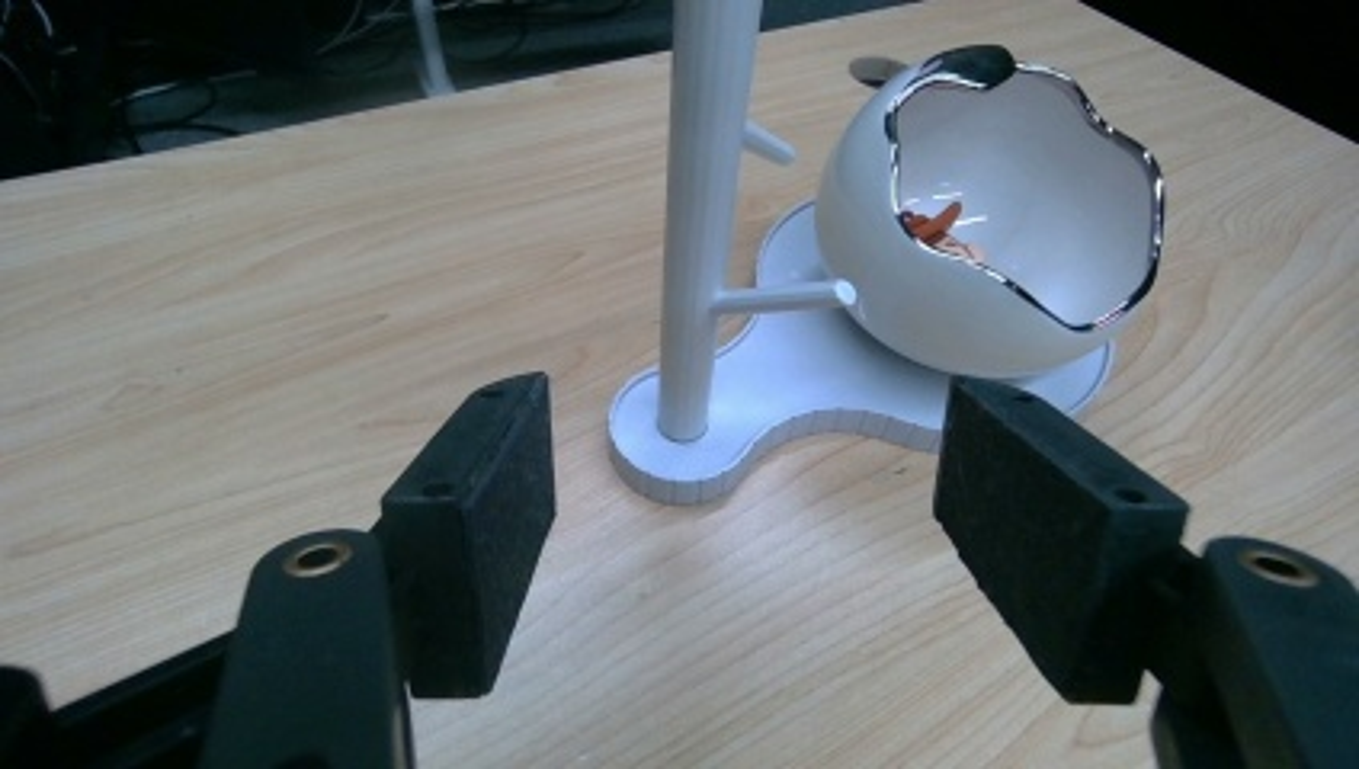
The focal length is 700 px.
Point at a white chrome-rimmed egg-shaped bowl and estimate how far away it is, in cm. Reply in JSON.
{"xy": [992, 296], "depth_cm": 23.2}
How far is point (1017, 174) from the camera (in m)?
0.31
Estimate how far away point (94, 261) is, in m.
0.33
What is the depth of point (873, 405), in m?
0.29
